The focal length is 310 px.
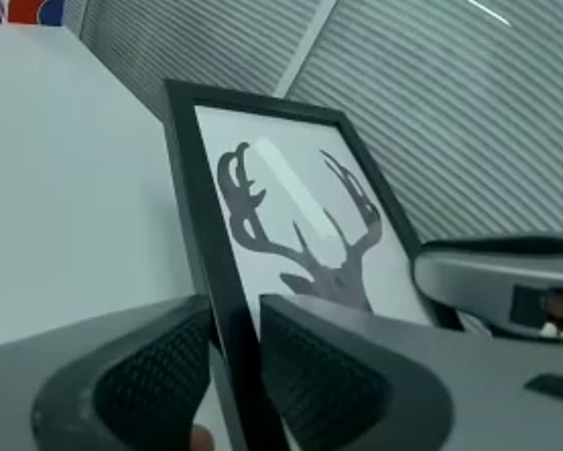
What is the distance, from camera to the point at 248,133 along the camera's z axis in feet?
0.549

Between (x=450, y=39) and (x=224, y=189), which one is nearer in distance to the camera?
(x=224, y=189)

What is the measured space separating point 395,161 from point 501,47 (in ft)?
1.058

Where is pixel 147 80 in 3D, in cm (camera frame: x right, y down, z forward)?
(-50.4, -53.3, 98.7)

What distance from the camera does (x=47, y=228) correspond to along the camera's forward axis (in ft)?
0.626

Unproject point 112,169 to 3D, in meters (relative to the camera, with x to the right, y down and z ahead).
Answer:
(-0.157, -0.047, 0.257)

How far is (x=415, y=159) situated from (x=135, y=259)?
61.5cm

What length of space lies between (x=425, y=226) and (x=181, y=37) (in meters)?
0.897

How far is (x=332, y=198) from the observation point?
183 mm

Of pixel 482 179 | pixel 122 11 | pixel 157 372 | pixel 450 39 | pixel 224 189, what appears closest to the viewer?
pixel 157 372

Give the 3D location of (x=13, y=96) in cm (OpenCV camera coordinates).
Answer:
(-29.0, -12.4, 23.5)

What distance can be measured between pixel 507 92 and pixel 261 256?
0.637 m

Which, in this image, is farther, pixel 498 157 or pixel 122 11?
pixel 122 11

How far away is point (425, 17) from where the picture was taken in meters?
0.507

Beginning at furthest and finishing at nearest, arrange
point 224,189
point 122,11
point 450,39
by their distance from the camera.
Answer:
point 122,11, point 450,39, point 224,189

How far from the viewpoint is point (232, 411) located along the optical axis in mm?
120

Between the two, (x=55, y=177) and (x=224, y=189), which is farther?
(x=55, y=177)

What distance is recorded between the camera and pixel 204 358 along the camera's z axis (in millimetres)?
114

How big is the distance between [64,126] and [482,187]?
0.737 meters

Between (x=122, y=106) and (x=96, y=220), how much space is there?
7.23 inches

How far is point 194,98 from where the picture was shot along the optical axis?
14.9cm

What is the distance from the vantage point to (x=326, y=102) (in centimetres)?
69.2

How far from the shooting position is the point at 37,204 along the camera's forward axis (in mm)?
195
